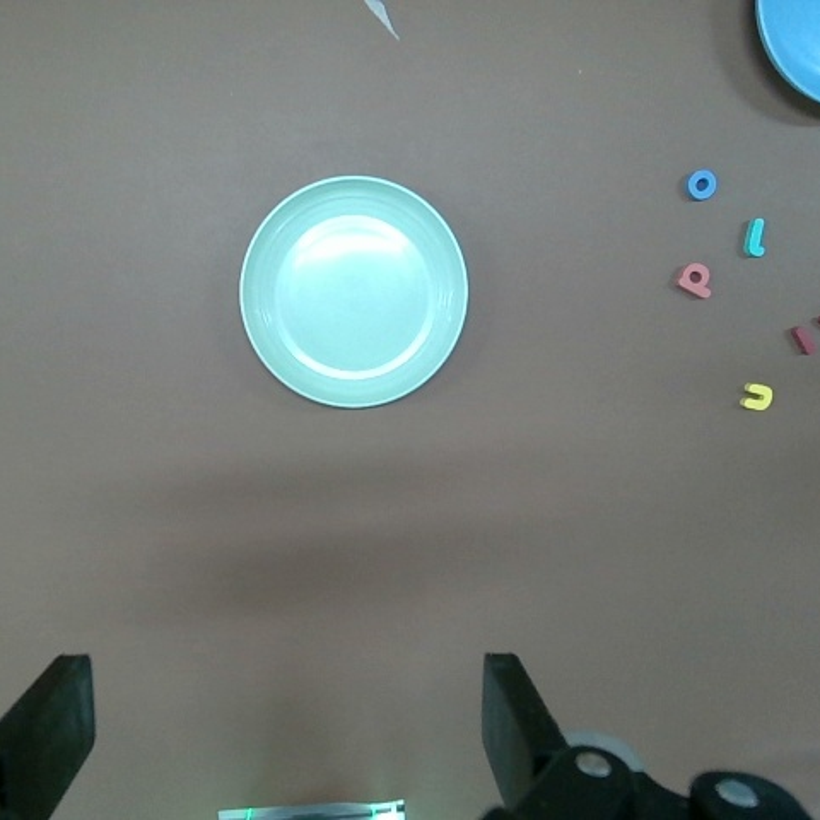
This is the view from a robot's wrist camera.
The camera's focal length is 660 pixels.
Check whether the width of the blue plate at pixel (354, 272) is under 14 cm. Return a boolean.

False

